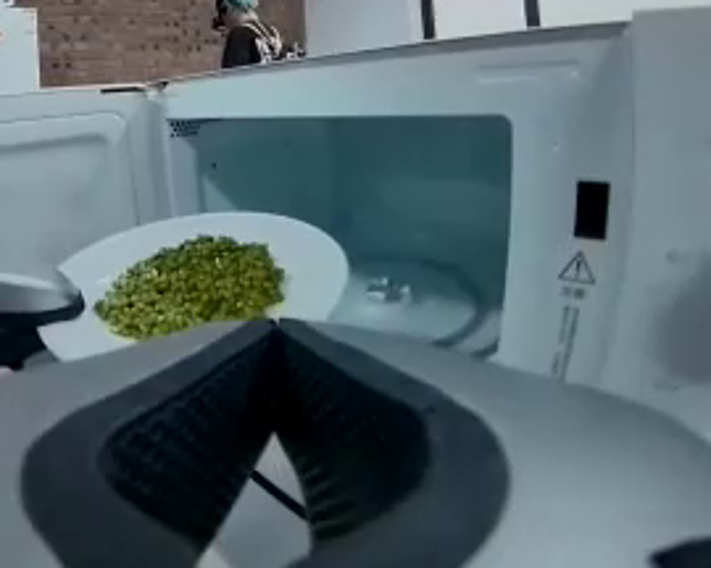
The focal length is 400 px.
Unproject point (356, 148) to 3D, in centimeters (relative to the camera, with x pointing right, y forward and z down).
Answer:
(0.5, 47.7, -16.4)

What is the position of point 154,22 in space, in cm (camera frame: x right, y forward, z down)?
(-130.2, 195.8, -163.2)

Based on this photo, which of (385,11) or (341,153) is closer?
(341,153)

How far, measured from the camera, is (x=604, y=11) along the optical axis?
1.949 metres

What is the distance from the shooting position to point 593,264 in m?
0.139

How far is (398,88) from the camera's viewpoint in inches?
6.31

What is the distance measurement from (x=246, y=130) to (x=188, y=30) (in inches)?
101.69

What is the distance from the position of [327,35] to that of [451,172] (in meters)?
3.081

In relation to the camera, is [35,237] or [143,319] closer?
[143,319]

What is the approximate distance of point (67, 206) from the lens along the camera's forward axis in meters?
0.249

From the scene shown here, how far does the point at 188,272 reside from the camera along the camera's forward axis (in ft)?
0.598

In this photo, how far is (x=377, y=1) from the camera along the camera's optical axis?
249.9 cm

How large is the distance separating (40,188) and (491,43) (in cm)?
29.8

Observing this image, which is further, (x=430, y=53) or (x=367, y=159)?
(x=367, y=159)

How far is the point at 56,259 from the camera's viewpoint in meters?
0.260

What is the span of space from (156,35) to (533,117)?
2.765 meters

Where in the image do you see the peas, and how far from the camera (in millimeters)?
(190, 280), 178 millimeters

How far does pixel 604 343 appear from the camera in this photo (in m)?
0.145
